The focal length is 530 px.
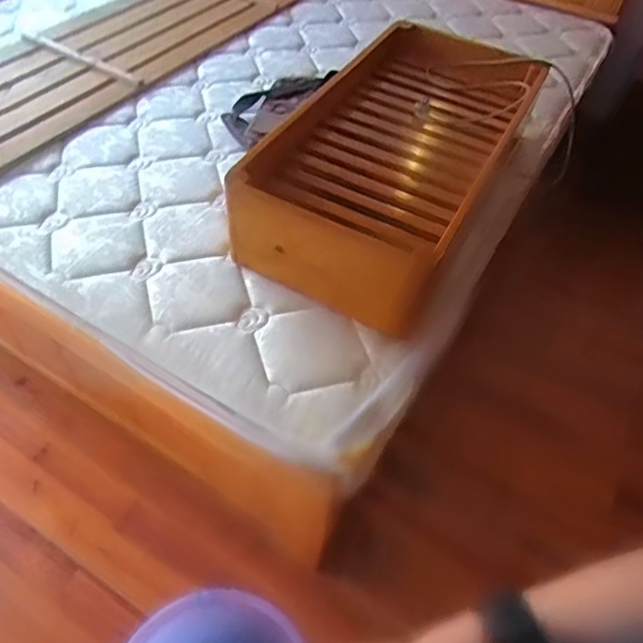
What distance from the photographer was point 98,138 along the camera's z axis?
1.28m

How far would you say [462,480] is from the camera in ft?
4.67

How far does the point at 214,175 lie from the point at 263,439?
65.4 centimetres

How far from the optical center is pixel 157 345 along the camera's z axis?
939 millimetres

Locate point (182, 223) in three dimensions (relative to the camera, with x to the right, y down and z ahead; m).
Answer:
(-0.293, -0.206, 1.114)

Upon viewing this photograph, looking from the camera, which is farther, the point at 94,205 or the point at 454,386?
the point at 454,386

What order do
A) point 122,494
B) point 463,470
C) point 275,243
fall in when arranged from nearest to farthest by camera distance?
point 275,243 < point 122,494 < point 463,470

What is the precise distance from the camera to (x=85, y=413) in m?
1.40

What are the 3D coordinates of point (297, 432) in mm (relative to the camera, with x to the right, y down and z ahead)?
(-39, 175, 837)

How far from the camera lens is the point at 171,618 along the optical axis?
2.883 ft

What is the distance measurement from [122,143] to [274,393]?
79.8 centimetres

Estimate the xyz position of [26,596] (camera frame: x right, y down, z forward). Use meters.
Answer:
(-0.634, 0.590, 1.137)

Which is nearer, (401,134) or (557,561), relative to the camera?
(401,134)

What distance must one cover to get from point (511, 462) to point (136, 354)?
1021 millimetres

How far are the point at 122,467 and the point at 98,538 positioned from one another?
17.3 cm

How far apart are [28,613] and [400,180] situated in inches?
46.90

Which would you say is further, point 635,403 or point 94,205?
point 635,403

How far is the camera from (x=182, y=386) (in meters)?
0.91

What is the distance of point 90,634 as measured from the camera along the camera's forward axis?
1096mm

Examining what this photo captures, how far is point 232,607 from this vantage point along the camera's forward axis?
0.89 m

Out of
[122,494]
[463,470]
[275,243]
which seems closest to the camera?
[275,243]

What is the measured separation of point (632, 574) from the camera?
1.189 ft

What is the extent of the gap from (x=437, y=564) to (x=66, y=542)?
0.89m
